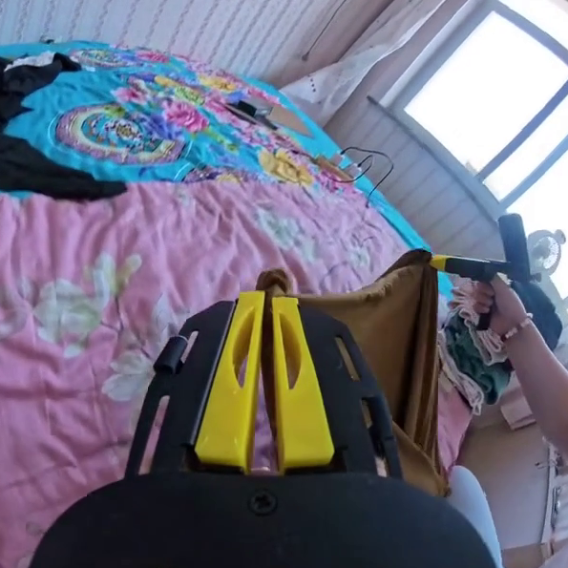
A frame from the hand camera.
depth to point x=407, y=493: 45 millimeters
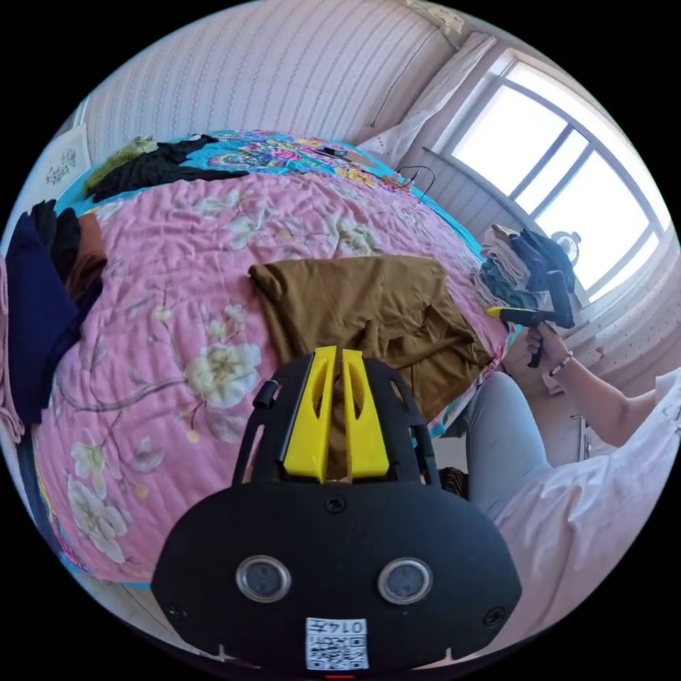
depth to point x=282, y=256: 367 millimeters
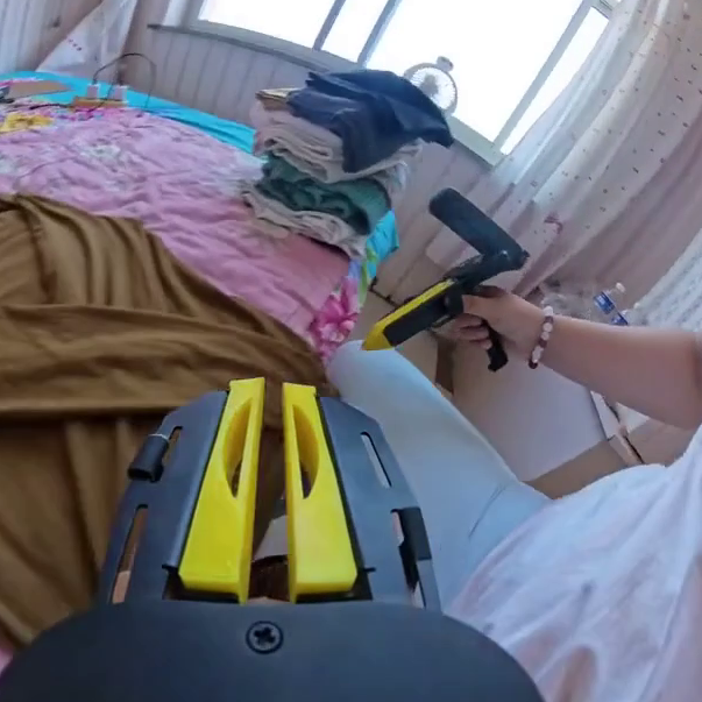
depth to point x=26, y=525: 139 millimeters
